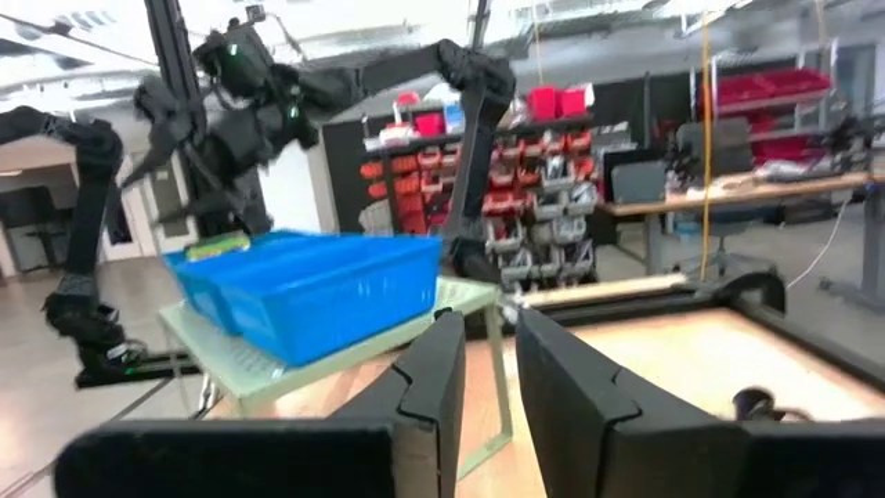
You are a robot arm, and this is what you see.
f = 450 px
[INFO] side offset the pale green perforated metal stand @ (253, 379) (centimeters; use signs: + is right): -13.5
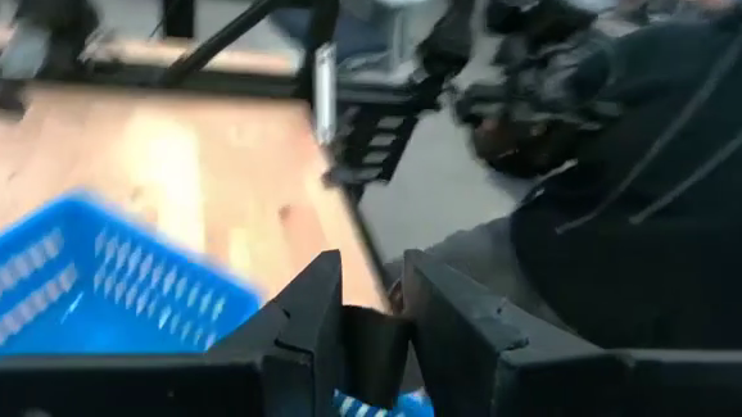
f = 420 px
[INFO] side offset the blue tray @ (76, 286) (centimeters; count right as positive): -14.8
